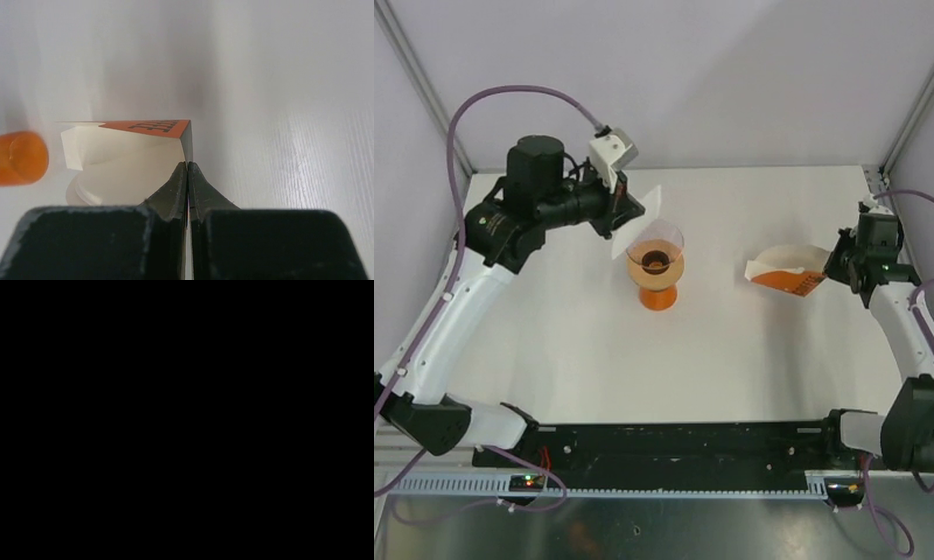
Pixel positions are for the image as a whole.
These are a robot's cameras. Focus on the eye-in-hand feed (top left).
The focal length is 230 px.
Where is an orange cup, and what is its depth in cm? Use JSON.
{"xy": [21, 158], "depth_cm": 33.7}
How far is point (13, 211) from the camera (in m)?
0.401
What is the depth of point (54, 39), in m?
0.355
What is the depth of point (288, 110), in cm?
27.1
